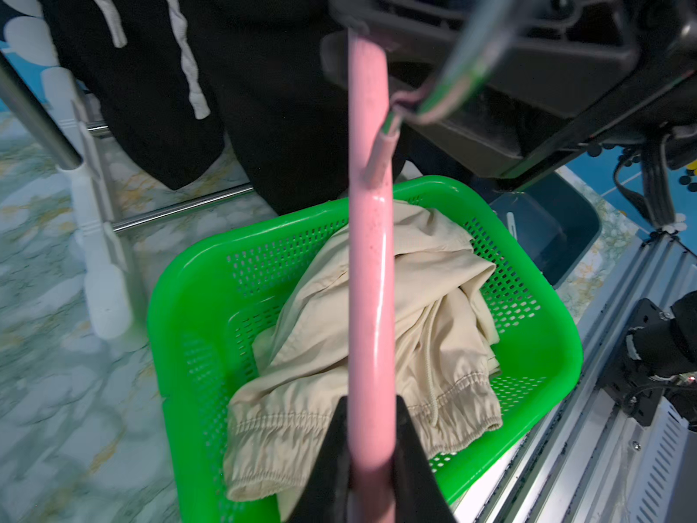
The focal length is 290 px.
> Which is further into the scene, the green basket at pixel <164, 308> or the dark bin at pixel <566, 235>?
the dark bin
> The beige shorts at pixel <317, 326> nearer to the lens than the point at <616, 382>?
yes
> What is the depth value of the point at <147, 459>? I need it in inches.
11.1 inches
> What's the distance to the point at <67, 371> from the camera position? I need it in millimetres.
301 millimetres
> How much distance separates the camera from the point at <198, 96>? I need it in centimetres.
32.2 centimetres
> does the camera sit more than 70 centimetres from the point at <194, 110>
no
